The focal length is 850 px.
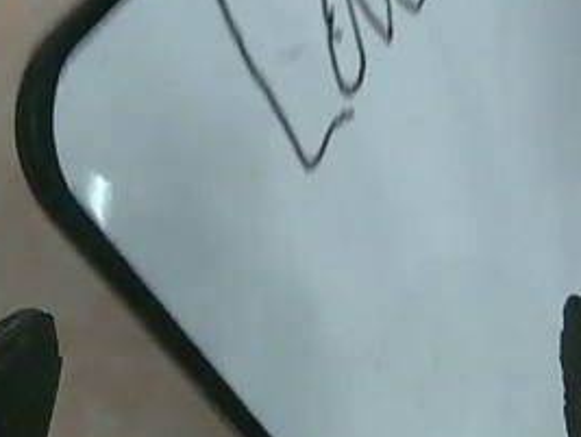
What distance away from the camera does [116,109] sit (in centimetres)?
16.4

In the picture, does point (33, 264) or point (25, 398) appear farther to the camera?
point (33, 264)

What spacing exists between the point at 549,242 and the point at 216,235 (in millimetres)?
183

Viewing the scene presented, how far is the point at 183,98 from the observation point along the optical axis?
0.177 metres

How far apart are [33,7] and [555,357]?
263mm

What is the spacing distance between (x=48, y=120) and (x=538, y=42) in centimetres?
21.2

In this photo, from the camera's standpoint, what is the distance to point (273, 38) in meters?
0.197

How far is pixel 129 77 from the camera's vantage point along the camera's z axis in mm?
166

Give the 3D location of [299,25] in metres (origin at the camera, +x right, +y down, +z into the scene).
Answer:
(0.002, -0.046, 0.204)

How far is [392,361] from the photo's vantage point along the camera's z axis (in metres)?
0.243

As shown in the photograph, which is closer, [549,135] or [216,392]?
[216,392]

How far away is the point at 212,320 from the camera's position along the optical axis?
0.187m

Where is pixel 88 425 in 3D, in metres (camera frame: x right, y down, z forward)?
(-0.075, 0.076, 0.314)

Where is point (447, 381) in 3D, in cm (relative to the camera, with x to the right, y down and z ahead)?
(5.0, 5.2, 26.9)

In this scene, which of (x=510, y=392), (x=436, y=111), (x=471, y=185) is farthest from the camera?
(x=510, y=392)

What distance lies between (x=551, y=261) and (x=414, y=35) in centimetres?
12.9

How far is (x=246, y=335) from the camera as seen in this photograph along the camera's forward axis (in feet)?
0.642

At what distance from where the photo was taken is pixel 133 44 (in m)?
0.166

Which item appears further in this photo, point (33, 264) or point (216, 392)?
point (33, 264)

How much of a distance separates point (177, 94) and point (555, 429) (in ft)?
0.771

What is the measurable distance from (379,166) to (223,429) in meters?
0.148

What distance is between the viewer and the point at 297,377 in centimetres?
21.0

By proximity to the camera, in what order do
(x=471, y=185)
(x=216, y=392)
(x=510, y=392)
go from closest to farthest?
1. (x=216, y=392)
2. (x=471, y=185)
3. (x=510, y=392)
